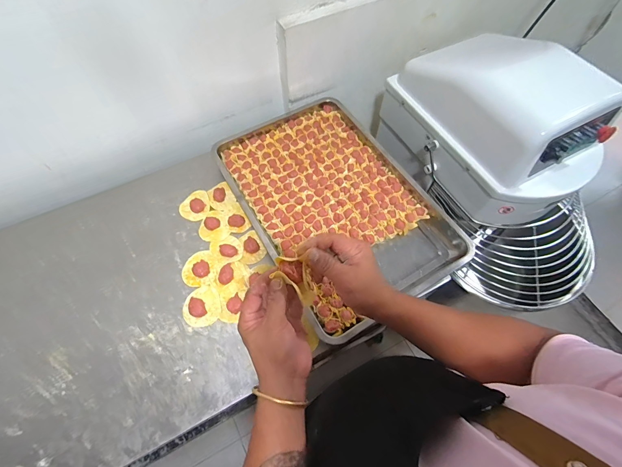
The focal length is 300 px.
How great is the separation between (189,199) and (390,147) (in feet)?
2.138

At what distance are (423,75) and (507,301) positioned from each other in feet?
2.106

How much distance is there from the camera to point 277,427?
34.5 centimetres

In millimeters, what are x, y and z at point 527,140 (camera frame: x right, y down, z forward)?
(448, -194, 631)

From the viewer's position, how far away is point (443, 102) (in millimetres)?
766

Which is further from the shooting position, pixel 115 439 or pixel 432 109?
pixel 432 109

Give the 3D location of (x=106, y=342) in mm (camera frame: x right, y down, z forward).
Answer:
(-412, 220, 613)

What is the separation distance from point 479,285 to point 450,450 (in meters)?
0.699

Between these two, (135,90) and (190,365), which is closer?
(190,365)

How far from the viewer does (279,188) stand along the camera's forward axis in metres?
0.754

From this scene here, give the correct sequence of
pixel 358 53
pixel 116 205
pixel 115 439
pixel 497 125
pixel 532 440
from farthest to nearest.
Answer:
pixel 358 53 > pixel 116 205 > pixel 497 125 > pixel 115 439 > pixel 532 440

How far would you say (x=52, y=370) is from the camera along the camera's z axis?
588 mm

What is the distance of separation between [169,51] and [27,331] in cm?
67.1

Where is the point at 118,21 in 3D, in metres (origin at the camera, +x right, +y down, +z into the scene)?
(-0.397, -0.436, 0.625)

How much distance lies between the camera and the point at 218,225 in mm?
726

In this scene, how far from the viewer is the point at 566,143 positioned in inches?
26.00

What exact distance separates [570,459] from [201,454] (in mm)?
1462

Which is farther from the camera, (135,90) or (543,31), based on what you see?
(543,31)

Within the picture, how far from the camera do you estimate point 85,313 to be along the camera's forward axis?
639 millimetres

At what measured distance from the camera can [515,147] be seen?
25.77 inches

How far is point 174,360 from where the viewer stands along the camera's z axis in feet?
1.964

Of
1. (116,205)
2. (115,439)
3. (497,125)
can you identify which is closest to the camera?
(115,439)

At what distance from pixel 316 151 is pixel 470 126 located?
0.380 m
